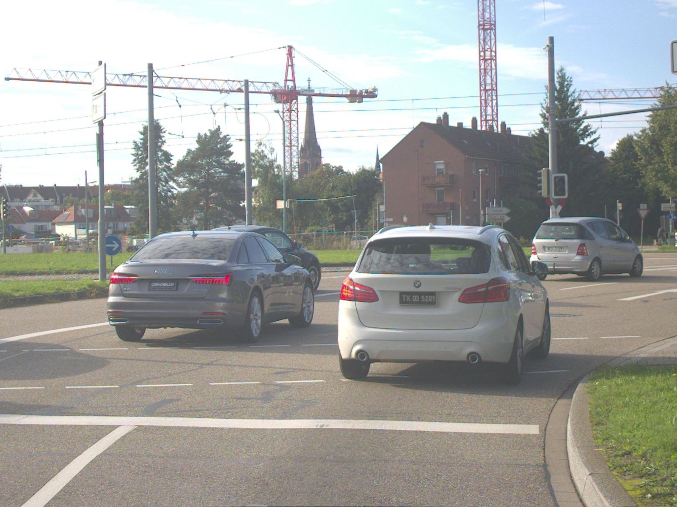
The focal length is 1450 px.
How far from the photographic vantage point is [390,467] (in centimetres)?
938

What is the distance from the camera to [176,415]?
38.8 ft

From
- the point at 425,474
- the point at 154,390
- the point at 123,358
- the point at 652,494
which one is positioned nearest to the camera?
the point at 652,494

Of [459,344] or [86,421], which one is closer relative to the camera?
[86,421]

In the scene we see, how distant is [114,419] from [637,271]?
26.8 m

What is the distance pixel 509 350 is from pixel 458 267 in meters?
0.90

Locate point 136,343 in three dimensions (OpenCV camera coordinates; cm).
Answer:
(-259, 115, 1865)

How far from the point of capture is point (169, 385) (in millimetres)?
13948

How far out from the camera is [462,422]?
37.8ft

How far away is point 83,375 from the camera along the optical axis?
14.8 metres

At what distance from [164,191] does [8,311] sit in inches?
1543

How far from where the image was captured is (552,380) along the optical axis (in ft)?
48.5

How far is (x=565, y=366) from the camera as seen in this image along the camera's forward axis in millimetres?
16105

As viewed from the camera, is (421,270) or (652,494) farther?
(421,270)

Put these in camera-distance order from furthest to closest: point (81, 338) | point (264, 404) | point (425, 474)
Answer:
1. point (81, 338)
2. point (264, 404)
3. point (425, 474)

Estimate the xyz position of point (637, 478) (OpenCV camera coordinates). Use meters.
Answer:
(1.69, 1.26, 8.22)

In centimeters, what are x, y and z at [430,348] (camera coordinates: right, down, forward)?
(84, 87, 1336)

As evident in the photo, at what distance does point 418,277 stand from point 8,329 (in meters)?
9.25

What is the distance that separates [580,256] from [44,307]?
548 inches

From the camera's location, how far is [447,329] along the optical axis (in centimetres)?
1340

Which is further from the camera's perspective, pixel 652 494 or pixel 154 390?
pixel 154 390

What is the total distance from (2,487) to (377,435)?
3.16 metres

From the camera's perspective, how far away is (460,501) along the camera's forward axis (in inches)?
328
